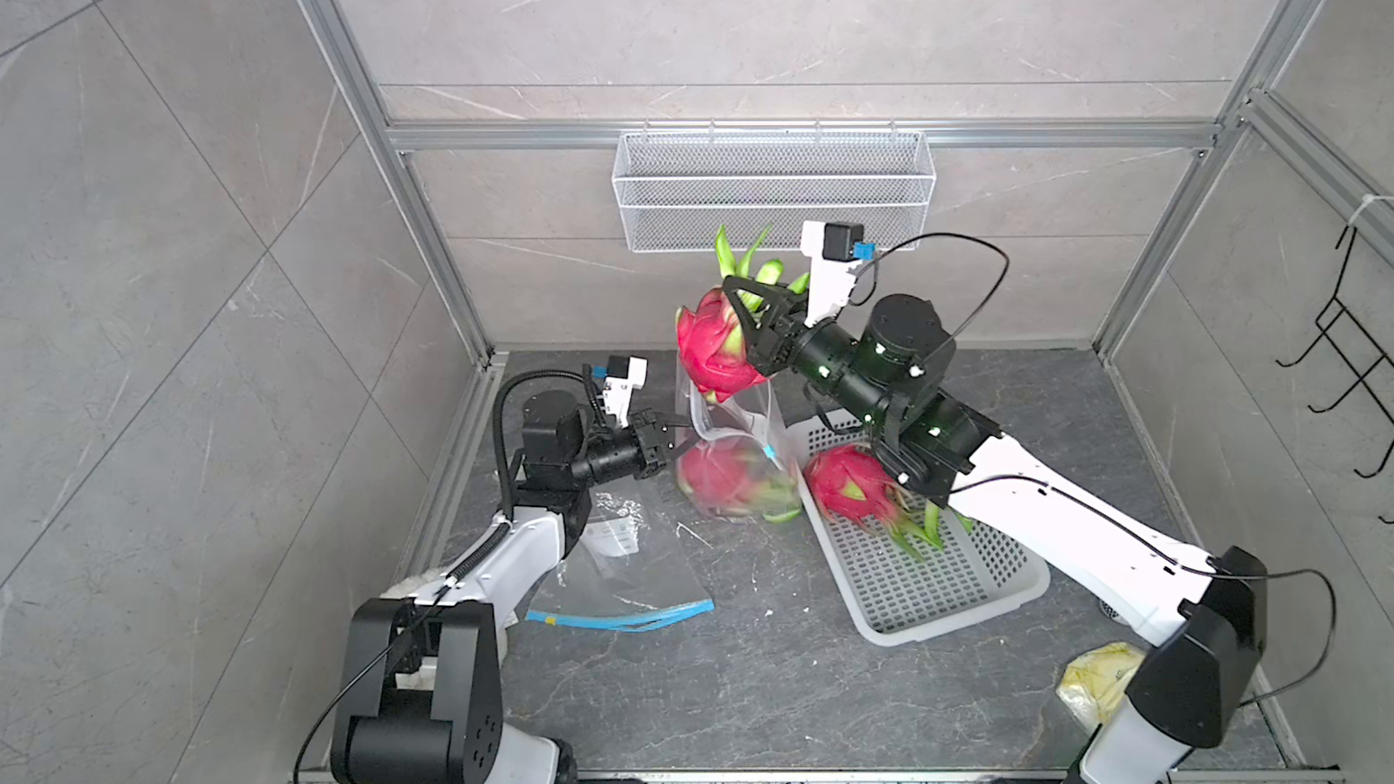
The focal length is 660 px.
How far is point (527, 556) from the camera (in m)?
0.576
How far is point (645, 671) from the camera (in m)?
0.859
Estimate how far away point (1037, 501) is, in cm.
50.0
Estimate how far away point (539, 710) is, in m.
0.828
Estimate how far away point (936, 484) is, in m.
0.540
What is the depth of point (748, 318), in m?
0.633
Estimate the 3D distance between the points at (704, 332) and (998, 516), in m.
0.331
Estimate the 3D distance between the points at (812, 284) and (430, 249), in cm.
77.5
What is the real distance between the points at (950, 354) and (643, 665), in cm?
60.7
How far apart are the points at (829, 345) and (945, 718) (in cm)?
53.4
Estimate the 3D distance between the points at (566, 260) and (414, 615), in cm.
76.4
